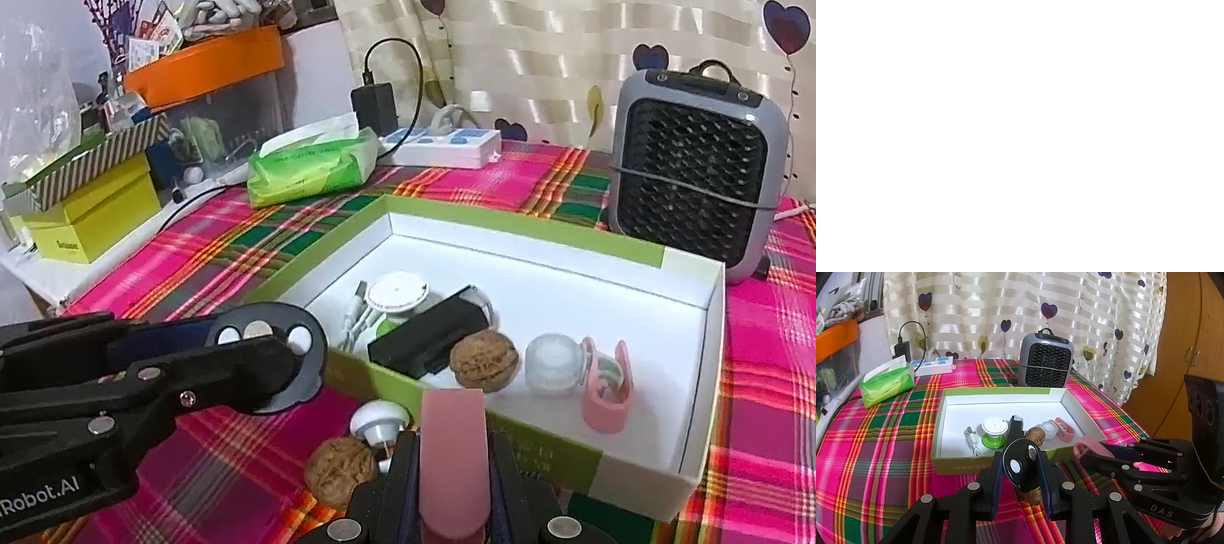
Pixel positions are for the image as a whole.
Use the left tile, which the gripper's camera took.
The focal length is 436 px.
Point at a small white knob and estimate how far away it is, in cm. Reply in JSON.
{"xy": [380, 419], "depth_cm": 17.7}
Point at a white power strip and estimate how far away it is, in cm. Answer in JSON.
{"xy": [444, 148], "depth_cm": 43.7}
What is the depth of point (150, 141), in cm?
44.4
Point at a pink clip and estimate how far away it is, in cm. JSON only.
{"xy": [451, 454], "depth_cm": 10.7}
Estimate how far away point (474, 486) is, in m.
0.101
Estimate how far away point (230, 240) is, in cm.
37.4
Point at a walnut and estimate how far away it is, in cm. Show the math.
Location: (485, 360)
Edges: (456, 378), (515, 346)
Apparent size = sqrt((515 - 456)**2 + (378 - 346)**2) = 67 px
Physical size ~ 3.1 cm
Depth = focal length * physical size / apparent size = 436 * 3.1 / 67 = 20.2 cm
